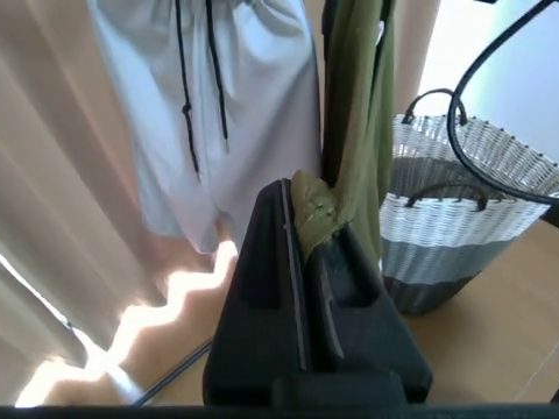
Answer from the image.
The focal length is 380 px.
- point (27, 141) depth estimate (centimeters): 62
- depth at point (121, 34) (centimeters): 45
- 3D dist point (71, 210) to point (121, 34) (centimeters): 43
- dist point (521, 176) to point (27, 141) (centimeters): 106
- viewer distance to point (71, 210) (centimeters): 75
- point (488, 210) depth value (centimeters): 73
- point (511, 54) / point (494, 302) distance (centimeters): 73
- viewer distance to point (521, 176) (centimeters): 92
